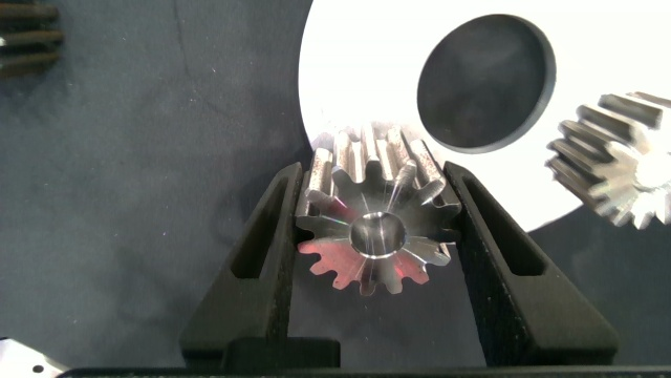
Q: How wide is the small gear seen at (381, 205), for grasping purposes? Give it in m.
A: 0.045 m
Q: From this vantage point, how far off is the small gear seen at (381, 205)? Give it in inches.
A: Roughly 3.8 in from the viewpoint.
